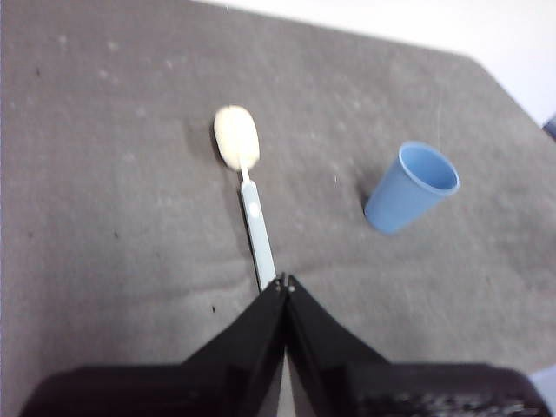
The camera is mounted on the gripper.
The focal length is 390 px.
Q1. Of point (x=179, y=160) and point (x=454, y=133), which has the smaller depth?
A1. point (x=179, y=160)

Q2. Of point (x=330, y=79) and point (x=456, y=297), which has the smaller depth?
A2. point (x=456, y=297)

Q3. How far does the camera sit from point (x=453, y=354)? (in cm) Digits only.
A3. 44.9

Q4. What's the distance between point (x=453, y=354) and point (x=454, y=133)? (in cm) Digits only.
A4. 47.5

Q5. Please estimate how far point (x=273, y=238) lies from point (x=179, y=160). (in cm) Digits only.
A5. 15.0

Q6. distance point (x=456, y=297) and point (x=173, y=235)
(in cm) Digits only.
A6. 35.9

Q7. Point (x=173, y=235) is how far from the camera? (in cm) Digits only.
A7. 41.2

